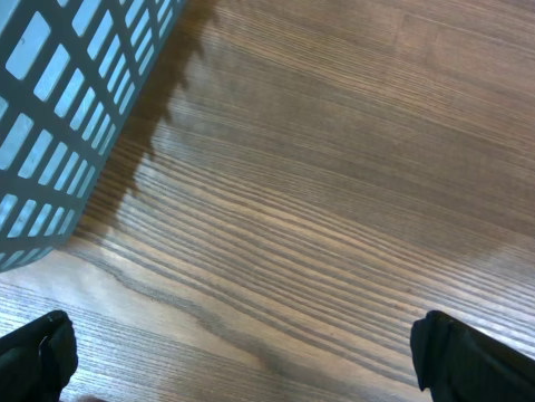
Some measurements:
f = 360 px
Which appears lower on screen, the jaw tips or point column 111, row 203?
the jaw tips

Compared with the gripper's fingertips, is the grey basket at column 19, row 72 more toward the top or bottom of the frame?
top

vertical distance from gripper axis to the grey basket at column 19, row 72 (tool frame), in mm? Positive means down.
-55

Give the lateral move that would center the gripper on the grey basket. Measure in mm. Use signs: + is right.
-95

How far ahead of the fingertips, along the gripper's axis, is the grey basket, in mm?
86

